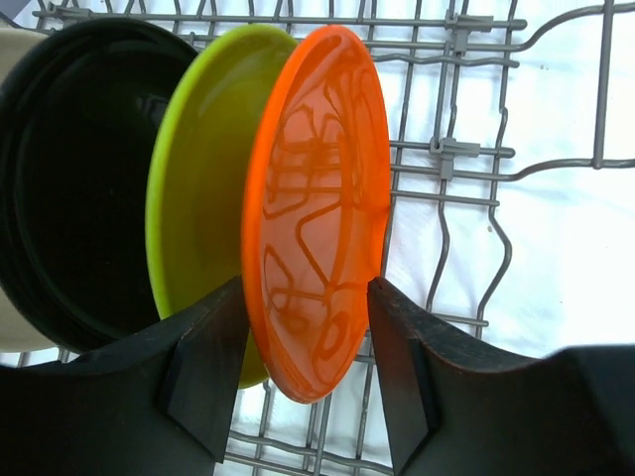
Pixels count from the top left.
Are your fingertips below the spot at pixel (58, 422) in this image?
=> No.
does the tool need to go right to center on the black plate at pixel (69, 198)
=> no
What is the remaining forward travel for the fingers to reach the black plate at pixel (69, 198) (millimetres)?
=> That'd be 22 mm.
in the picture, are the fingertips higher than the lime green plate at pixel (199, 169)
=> No.
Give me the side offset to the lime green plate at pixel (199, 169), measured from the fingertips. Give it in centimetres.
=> 3.2 cm to the left or so.
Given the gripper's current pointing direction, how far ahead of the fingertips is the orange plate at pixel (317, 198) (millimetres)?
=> About 27 mm.
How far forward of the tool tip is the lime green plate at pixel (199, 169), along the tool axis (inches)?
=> The lime green plate at pixel (199, 169): 0.6 in.
